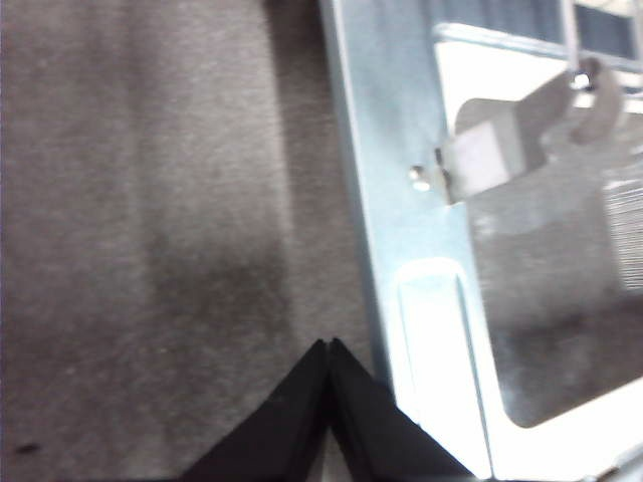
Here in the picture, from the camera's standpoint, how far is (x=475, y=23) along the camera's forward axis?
0.480 ft

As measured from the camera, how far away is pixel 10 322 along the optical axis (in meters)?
0.11

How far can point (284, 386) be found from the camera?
0.312 feet

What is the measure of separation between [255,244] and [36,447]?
74mm

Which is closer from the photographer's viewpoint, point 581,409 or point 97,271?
point 97,271

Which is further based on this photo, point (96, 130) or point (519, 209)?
point (519, 209)

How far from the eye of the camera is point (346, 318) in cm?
15.3

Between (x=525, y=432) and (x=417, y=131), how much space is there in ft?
0.33

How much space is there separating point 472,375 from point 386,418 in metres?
0.04

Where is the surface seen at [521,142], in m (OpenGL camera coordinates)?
(0.048, 0.025, -0.115)

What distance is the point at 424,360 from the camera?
10.7 cm

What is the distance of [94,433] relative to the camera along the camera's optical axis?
4.44 inches

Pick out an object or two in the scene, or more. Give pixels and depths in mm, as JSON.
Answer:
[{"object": "lowered door", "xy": [402, 230], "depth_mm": 111}]

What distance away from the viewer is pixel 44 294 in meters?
0.11

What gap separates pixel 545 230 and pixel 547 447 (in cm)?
9.4

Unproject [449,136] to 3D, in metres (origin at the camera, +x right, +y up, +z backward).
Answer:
(0.033, 0.029, -0.124)

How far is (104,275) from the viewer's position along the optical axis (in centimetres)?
11.9

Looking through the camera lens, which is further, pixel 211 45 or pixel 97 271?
pixel 211 45
